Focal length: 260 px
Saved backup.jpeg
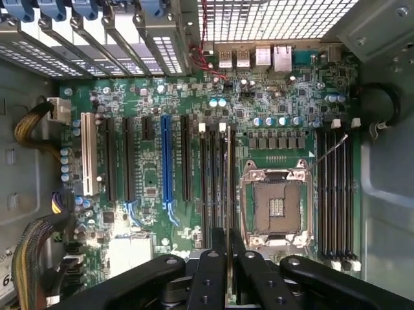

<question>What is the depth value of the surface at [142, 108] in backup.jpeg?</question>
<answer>approx. 27.1 cm</answer>
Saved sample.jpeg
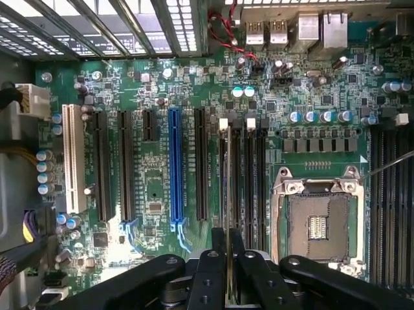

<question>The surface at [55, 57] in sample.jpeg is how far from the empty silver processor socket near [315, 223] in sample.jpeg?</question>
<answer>approx. 24.9 cm</answer>
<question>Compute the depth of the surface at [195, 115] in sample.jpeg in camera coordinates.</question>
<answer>approx. 19.8 cm</answer>
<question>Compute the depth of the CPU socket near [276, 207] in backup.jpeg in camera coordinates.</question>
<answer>approx. 27.1 cm</answer>
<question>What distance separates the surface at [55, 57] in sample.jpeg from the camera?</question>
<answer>approx. 19.9 cm</answer>
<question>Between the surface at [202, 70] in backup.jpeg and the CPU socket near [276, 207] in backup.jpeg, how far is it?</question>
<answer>approx. 16.6 cm</answer>
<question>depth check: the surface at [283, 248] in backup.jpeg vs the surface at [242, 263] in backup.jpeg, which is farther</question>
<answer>the surface at [283, 248] in backup.jpeg</answer>
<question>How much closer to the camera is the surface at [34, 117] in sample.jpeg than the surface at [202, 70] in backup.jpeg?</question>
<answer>6.4 cm</answer>
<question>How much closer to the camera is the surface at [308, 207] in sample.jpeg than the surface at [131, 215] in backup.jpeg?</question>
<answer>5.2 cm</answer>
